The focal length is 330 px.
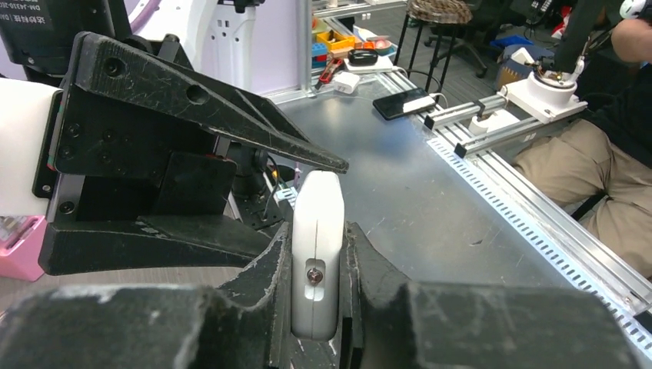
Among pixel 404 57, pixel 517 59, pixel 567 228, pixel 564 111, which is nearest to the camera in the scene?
pixel 567 228

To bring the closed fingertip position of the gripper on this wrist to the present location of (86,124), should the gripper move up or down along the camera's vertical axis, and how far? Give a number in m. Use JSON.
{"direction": "up", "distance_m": 0.044}

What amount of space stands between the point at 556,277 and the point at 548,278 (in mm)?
15

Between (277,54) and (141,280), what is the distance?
58.9 centimetres

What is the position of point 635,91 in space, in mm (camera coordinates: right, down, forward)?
(699, -213, 743)

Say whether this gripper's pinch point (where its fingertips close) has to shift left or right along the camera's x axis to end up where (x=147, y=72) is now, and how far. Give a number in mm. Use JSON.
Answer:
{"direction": "left", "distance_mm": 71}

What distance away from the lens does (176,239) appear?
161 millimetres

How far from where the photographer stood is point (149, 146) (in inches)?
6.41

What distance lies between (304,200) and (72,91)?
10.6 cm

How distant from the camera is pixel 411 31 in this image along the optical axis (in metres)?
2.863

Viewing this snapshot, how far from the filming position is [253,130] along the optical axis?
155mm

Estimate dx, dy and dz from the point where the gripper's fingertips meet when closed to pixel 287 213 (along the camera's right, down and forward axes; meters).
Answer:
(-0.069, 0.034, 0.471)

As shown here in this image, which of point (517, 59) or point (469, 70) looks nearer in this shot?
point (517, 59)

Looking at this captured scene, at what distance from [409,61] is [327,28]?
5.715ft

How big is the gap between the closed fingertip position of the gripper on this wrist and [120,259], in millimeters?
94

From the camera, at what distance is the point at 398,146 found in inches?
30.43

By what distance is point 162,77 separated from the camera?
140 millimetres

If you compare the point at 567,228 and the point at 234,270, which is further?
the point at 567,228

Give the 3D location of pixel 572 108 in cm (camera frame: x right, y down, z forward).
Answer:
(62.1, -19.3, 82.7)

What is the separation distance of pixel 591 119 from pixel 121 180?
3.408 feet

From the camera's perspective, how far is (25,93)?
133 millimetres

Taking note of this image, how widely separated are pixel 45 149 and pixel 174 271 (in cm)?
44.9

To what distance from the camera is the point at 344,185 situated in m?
0.683

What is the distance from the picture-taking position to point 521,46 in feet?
8.665

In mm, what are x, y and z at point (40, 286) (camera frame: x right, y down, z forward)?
(-445, 157, 512)

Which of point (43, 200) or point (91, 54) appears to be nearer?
point (91, 54)

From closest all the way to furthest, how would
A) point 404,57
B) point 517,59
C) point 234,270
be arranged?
1. point 234,270
2. point 517,59
3. point 404,57
